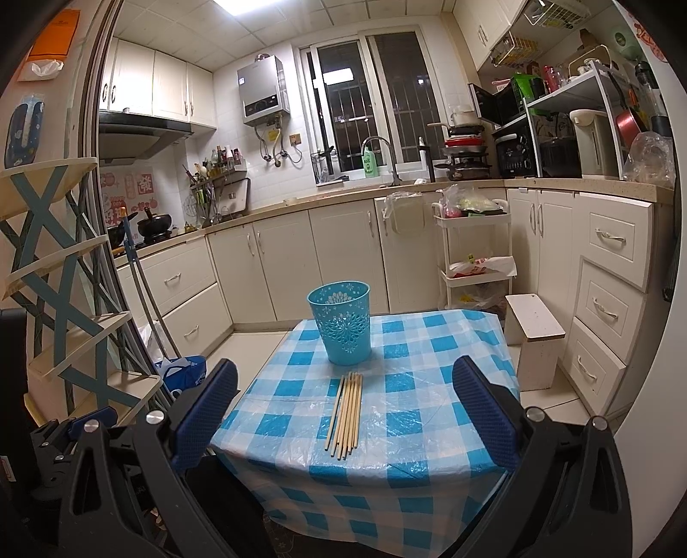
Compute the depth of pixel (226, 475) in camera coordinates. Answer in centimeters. 38.3 cm
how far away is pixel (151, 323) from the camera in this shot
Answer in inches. 33.9 in
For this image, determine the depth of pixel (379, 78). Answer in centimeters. 162.5 cm
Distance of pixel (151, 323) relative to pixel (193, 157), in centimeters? 176.0 cm
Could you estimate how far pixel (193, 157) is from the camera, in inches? 74.1 in
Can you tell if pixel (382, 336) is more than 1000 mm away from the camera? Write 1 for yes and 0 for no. 0
